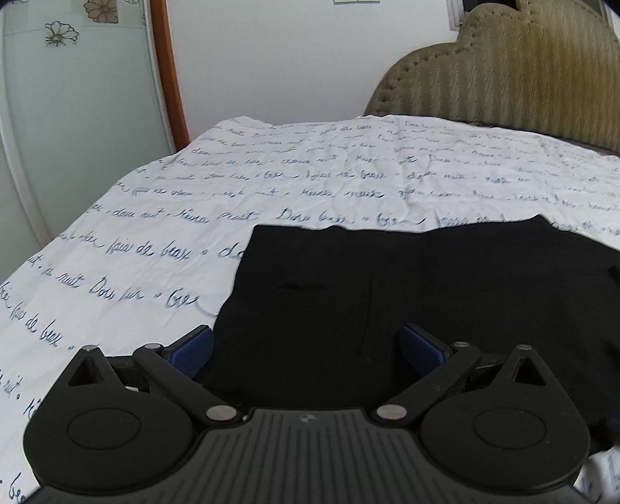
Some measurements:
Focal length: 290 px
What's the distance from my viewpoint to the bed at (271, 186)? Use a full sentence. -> The distance from the camera to the bed at (271, 186) is 37.3 cm.
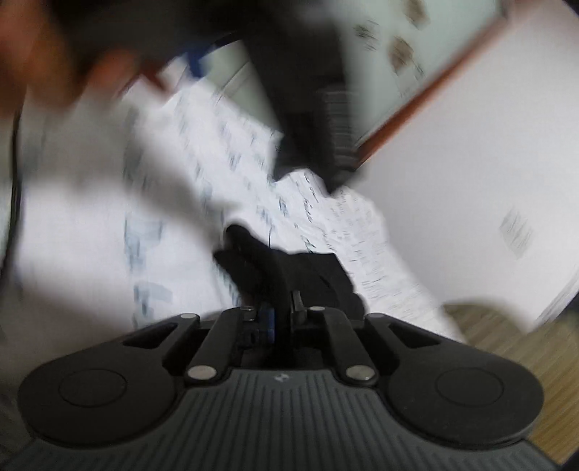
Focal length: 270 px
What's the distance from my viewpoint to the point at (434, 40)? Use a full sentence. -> The distance from the camera to the point at (434, 40) is 86.9 cm.
